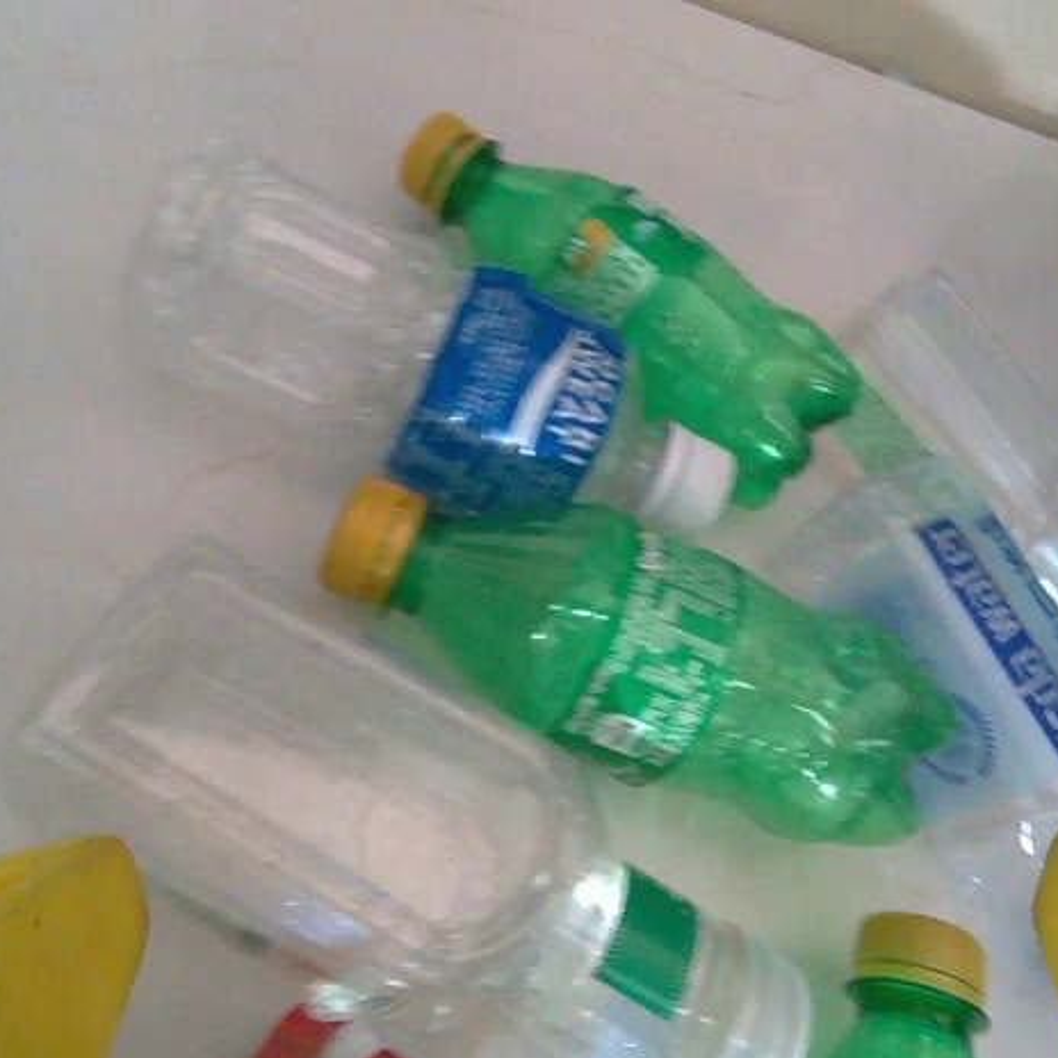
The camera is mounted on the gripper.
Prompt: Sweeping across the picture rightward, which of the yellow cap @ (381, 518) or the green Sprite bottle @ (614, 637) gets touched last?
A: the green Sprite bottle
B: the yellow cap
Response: A: the green Sprite bottle

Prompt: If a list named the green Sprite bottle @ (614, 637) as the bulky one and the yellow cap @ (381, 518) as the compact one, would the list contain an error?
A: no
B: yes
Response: A: no

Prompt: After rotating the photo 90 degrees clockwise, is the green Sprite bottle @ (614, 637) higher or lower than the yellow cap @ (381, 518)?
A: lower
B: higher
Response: A: lower

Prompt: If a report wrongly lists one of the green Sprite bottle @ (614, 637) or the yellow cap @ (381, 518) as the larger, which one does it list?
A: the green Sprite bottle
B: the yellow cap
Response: B: the yellow cap

